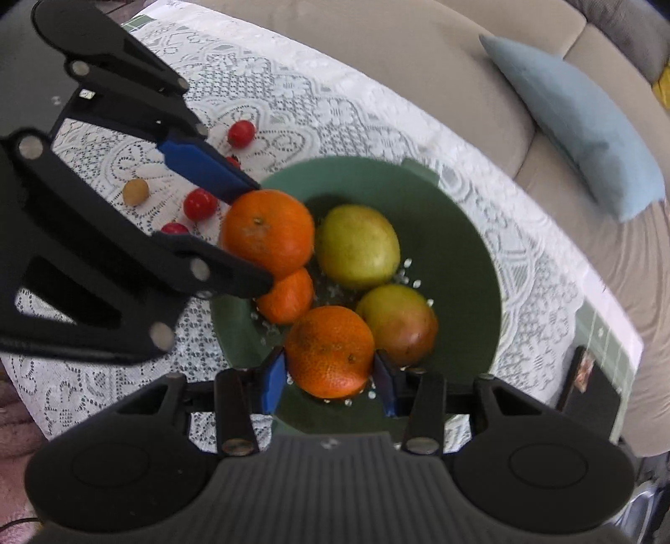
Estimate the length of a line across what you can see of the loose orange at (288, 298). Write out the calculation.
Real size ≈ 4.4 cm
Opposite edges: (266, 318), (311, 279)
Size in pixels = sqrt((311 - 266)^2 + (318 - 279)^2) = 60 px
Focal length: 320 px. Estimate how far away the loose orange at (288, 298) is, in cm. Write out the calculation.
Depth = focal length * real size / size in pixels = 320 * 4.4 / 60 = 23.5 cm
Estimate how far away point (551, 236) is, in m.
0.35
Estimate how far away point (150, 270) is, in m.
0.07
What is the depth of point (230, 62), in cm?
35.6
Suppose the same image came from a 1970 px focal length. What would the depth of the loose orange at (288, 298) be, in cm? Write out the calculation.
Depth = focal length * real size / size in pixels = 1970 * 4.4 / 60 = 144.5 cm
